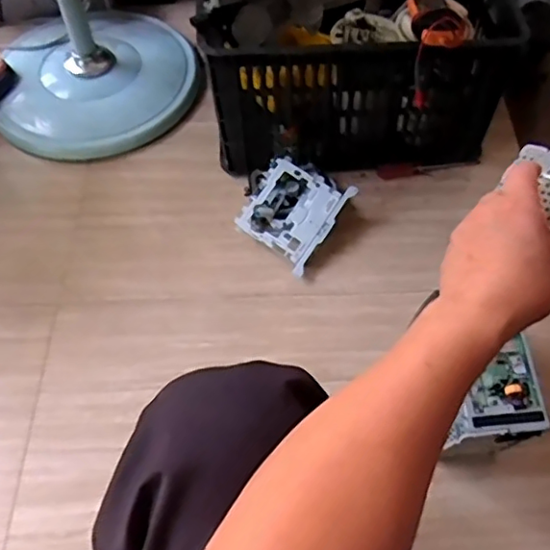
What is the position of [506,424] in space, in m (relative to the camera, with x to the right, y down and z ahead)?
(0.262, 0.169, 0.672)

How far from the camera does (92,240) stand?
102.4 cm

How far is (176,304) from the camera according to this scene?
965 mm

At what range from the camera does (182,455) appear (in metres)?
0.363

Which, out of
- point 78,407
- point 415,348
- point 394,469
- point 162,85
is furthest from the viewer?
point 162,85

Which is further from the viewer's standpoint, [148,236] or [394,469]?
[148,236]

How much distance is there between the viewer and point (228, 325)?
3.100ft

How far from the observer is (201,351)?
0.922 m

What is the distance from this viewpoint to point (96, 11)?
1.249m

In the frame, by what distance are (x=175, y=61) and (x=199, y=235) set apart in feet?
1.289

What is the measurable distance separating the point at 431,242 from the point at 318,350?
28.4cm

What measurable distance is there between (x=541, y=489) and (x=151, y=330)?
0.602 meters

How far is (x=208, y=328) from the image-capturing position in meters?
0.943

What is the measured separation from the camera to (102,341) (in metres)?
0.937

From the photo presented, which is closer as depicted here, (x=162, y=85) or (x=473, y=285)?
(x=473, y=285)

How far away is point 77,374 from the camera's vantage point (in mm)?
916

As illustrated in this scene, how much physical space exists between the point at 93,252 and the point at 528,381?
68.9 centimetres

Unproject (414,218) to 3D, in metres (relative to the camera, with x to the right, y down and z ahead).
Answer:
(0.249, -0.100, 1.044)

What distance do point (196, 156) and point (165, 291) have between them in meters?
0.278

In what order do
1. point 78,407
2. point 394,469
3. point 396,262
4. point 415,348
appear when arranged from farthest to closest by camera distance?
1. point 396,262
2. point 78,407
3. point 415,348
4. point 394,469

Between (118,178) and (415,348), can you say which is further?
(118,178)

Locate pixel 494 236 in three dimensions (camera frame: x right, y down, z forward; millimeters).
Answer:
(144, -25, 381)

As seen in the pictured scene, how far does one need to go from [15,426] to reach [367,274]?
55.9 cm
